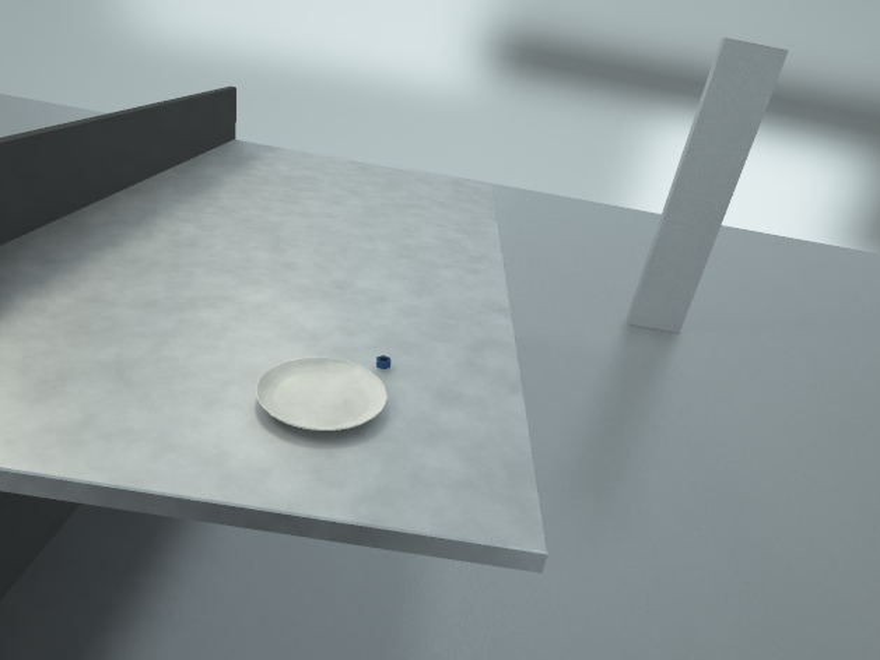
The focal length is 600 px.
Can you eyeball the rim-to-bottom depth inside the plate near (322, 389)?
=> 1.1 cm
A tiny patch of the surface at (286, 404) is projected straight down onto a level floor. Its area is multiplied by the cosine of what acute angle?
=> 1°
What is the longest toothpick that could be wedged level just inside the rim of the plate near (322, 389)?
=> 15.5 cm
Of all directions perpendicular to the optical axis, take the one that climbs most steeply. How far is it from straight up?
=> 26°
